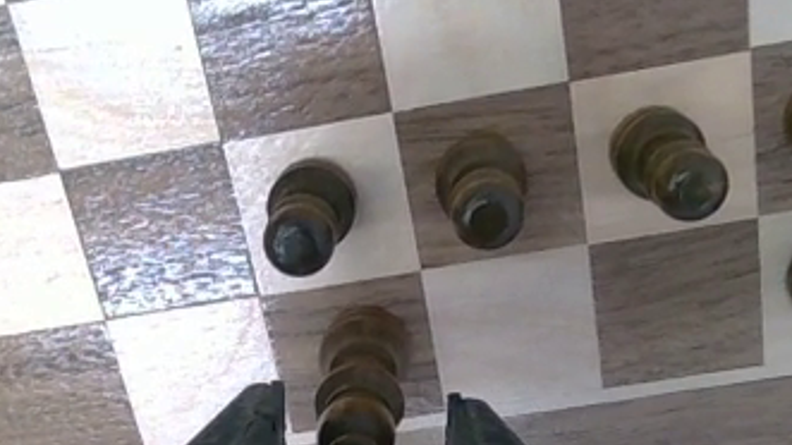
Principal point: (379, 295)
Q1. what's the x/y/z offset of the dark pawn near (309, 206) from the fingertips in cm? camera axes: x right, y down, z forward
A1. (-0.8, -3.2, -0.5)

